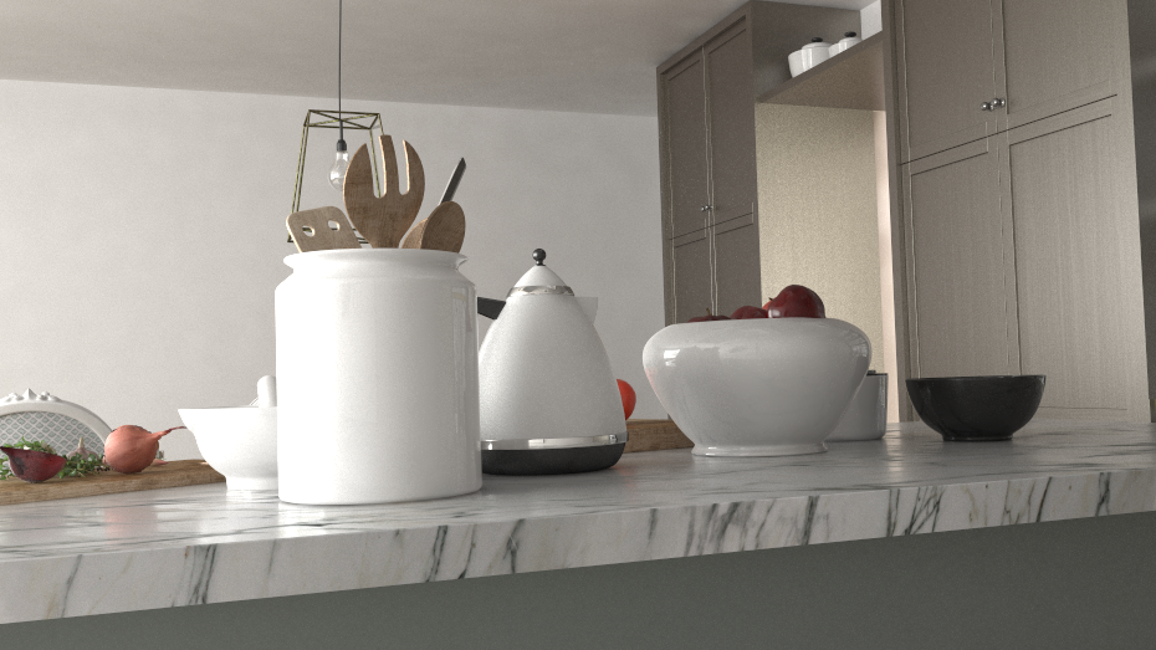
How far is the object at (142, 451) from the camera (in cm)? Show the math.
Edge pixels: (104, 460), (184, 426)
Physical span ≈ 9.1 cm
Span in pixels = √((184 − 104)² + (460 − 426)²) = 87 px
Focal length ≈ 1100 px
Depth = focal length × physical span / span in pixels = 1100 × 9.1 / 87 = 115.1 cm
